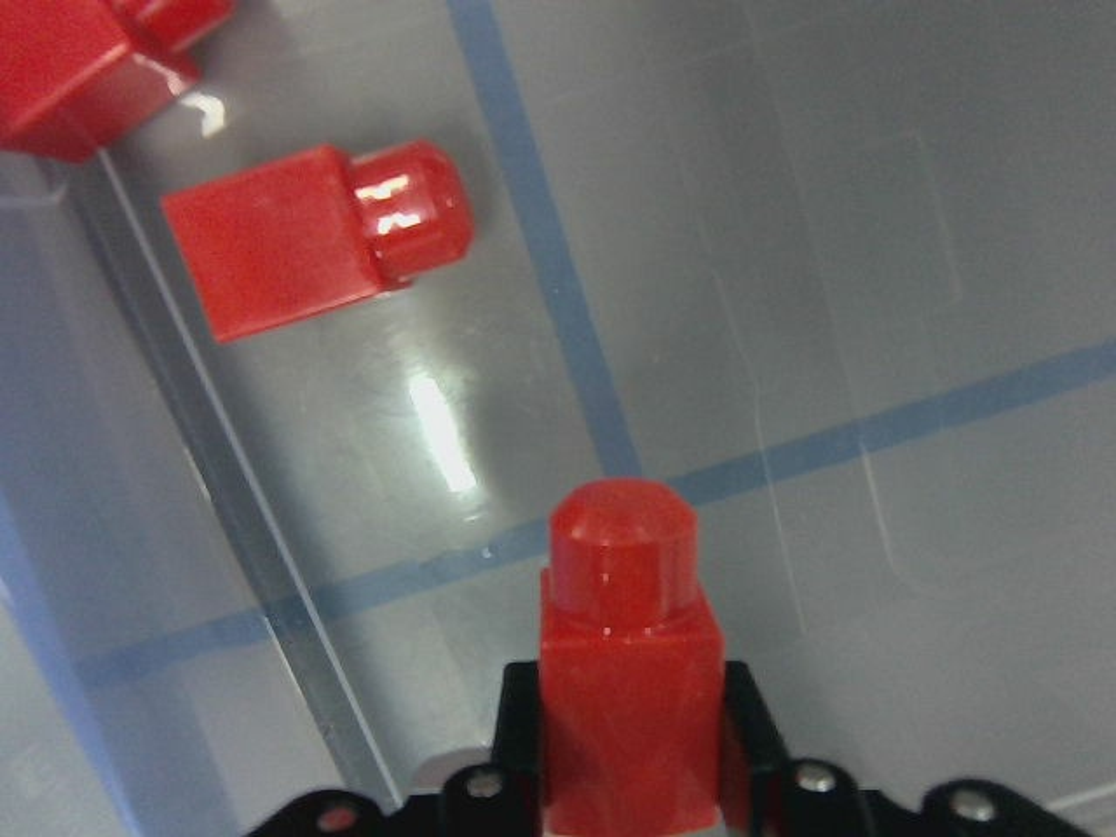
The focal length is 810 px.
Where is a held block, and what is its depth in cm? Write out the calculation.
Pixel: (632, 698)
Opposite edges: (541, 658), (722, 658)
Size in pixels = 722 - 541 = 181 px
True size ~ 3.0 cm
Depth = focal length * true size / size in pixels = 810 * 3.0 / 181 = 13.4 cm
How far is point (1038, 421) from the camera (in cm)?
20.6
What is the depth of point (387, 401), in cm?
20.4
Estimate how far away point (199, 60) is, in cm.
18.4
